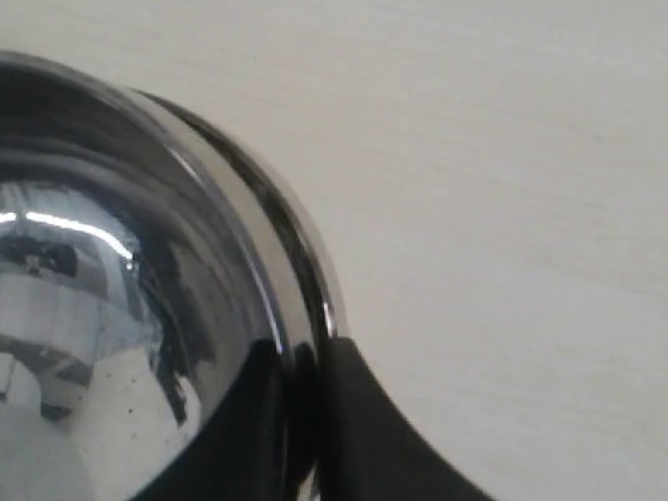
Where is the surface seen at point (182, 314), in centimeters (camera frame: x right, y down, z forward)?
(-3.3, 1.4, 13.4)

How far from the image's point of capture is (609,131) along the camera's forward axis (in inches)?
7.18

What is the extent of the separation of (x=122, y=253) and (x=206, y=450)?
6.7cm

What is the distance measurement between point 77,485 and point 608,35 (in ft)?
0.59

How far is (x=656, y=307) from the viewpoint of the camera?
182mm

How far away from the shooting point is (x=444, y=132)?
191 mm

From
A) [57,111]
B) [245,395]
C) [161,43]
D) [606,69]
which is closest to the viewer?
[245,395]

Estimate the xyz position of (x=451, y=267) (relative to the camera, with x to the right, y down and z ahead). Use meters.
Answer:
(0.036, 0.005, 0.192)

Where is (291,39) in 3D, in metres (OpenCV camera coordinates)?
(-0.014, -0.068, 0.198)

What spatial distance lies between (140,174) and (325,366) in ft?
0.20

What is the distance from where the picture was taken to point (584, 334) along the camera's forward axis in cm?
18.6

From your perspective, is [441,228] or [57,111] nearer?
[57,111]

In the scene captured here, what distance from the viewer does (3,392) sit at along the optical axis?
137 millimetres

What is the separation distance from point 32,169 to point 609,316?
0.519 feet

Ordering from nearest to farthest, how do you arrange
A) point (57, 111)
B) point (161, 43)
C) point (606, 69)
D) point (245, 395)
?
point (245, 395)
point (57, 111)
point (606, 69)
point (161, 43)

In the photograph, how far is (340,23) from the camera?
19.5 centimetres

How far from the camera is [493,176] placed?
189 mm

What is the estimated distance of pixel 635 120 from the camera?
0.18m

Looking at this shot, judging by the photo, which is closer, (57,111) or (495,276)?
(57,111)

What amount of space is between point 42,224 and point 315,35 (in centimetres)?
10.6

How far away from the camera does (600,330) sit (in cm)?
18.5

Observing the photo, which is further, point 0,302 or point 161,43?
point 161,43

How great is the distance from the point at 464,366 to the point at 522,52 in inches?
3.77
